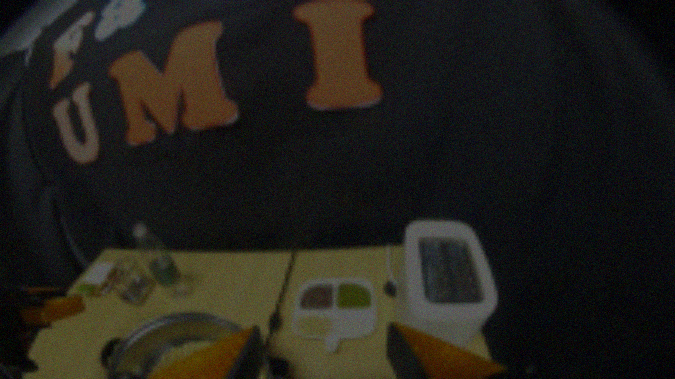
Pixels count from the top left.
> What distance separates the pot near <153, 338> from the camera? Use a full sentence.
In this image, the depth of the pot near <153, 338> is roughly 26.1 cm.
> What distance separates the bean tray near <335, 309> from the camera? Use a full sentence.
Measured from the camera, the bean tray near <335, 309> is 39.8 cm away.
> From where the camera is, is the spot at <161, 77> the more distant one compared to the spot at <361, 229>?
No.
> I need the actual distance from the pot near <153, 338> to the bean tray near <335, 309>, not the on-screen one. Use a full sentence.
The actual distance between the pot near <153, 338> and the bean tray near <335, 309> is close to 30.9 cm.
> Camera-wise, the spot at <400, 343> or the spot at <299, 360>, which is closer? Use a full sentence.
Of the spot at <400, 343> and the spot at <299, 360>, nearest the camera position is the spot at <400, 343>.
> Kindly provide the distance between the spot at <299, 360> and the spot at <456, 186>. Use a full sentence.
The vector from the spot at <299, 360> to the spot at <456, 186> has a length of 53.2 cm.
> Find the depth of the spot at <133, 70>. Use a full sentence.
The estimated depth of the spot at <133, 70> from the camera is 40.9 cm.
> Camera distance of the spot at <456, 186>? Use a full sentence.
The spot at <456, 186> appears at a camera distance of 58.9 cm.
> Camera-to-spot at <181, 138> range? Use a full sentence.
The camera is separated from the spot at <181, 138> by 52.6 cm.
